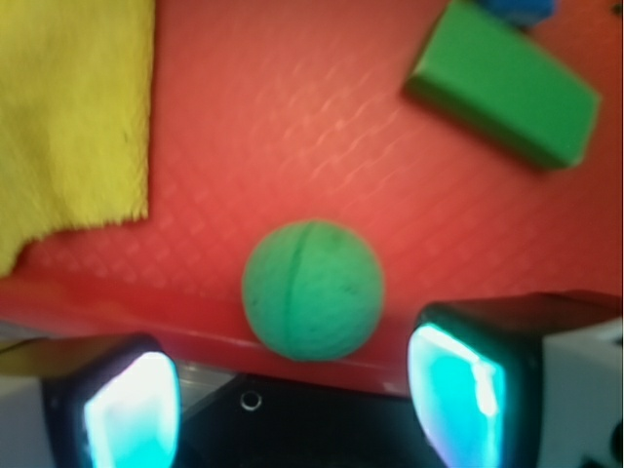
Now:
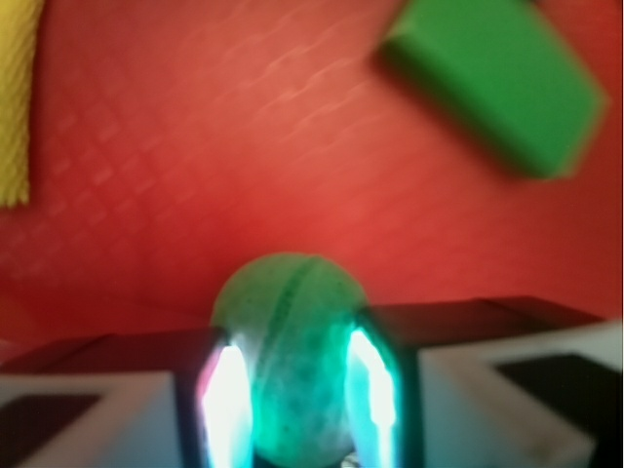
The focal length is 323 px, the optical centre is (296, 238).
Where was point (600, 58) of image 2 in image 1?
[592, 67]
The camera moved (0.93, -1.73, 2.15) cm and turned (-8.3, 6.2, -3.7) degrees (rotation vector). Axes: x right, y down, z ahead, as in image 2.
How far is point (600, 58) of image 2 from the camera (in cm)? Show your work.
In image 1: (592, 67)
Lens distortion: too large to triangulate
Depth by eye ≈ 9.2 cm
